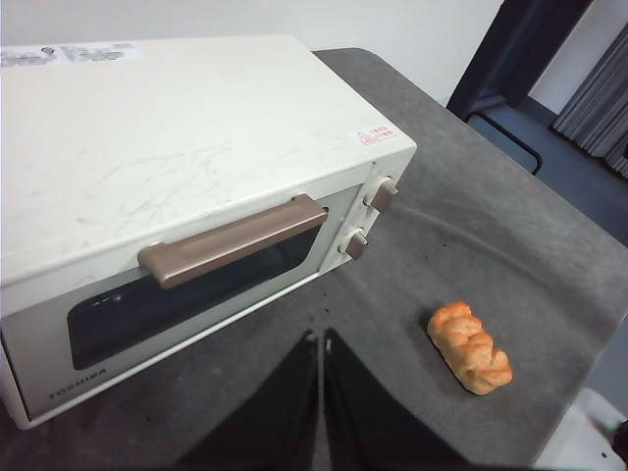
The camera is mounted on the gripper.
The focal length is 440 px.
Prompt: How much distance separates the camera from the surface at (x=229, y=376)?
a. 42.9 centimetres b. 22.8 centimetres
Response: a

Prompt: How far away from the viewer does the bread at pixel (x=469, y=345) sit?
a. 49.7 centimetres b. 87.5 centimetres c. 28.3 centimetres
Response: a

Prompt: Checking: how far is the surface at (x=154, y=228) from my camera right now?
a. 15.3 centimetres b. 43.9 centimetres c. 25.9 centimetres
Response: c

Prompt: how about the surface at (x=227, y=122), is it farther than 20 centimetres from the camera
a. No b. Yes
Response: b

